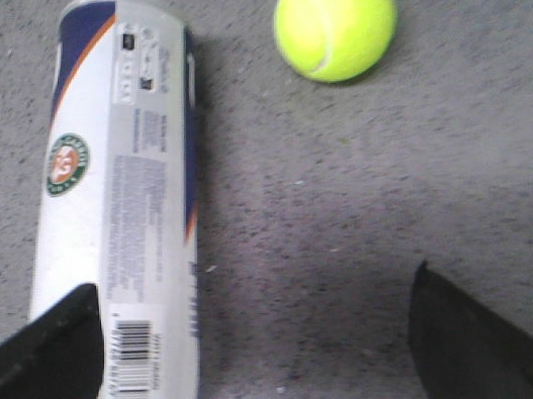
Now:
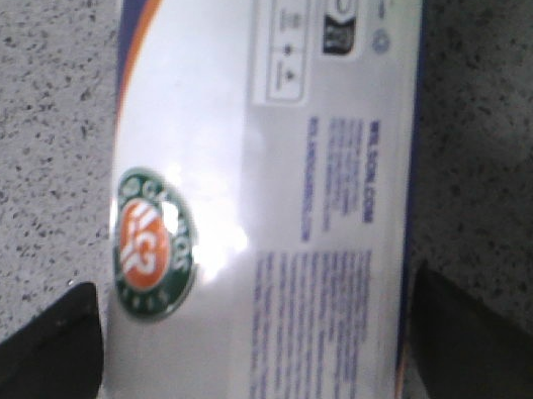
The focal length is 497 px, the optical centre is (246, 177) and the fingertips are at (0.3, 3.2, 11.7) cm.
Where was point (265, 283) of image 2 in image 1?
[118, 167]
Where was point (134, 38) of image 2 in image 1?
[64, 83]
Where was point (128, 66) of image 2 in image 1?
[61, 94]
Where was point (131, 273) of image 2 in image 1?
[57, 175]
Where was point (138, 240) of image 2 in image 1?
[61, 162]
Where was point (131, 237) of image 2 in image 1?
[58, 163]
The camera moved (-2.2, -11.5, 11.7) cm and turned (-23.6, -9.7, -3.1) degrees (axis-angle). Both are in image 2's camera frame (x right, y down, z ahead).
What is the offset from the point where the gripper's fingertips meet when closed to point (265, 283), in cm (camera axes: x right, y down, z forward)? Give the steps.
Same point in image 1: (118, 167)
Lens distortion: small
Without the rotation = (118, 167) rotated by (23.6, 9.7, 3.1) degrees = (204, -54)
Disparity in y = -54 − 283 = -337 px
Pixels from centre = -54 − 177 = -231 px
Depth = (focal length × move down − pixels from centre × move ahead) / disparity = (497 × (-11.5) − (-231) × 11.7) / (-337) = (-5715.5 − (-2702.7)) / (-337) = -3012.8 / (-337) = 8.9 cm
Right of the camera = (x − centre x) × depth / focal length = (265 − 246) × 8.9 / 497 = 0.3 cm
Down from the camera = (y − centre y) × depth / focal length = (283 − 177) × 8.9 / 497 = 1.9 cm
Offset = (right, down, depth) − fingertips = (0.3, 1.9, 8.9) − (0.3, 3.2, 11.7) = (0.0, -1.3, -2.8) cm
Between the fingers? no
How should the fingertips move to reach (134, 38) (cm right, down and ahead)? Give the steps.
Same point in image 1: (64, 83)
Lens distortion: small
Without the rotation = (64, 83) rotated by (23.6, 9.7, 3.1) degrees = (143, -160)
Disparity in y = -160 − 38 = -198 px
Pixels from centre = -160 − 177 = -337 px
Depth = (focal length × move down − pixels from centre × move ahead) / disparity = (497 × (-11.5) − (-337) × 11.7) / (-198) = (-5715.5 − (-3942.9)) / (-198) = -1772.6 / (-198) = 9.0 cm
Right of the camera = (x − centre x) × depth / focal length = (134 − 246) × 9.0 / 497 = -2.0 cm
Down from the camera = (y − centre y) × depth / focal length = (38 − 177) × 9.0 / 497 = -2.5 cm
Offset = (right, down, depth) − fingertips = (-2.0, -2.5, 9.0) − (0.3, 3.2, 11.7) = (-2.3, -5.7, -2.7) cm
Between the fingers? no
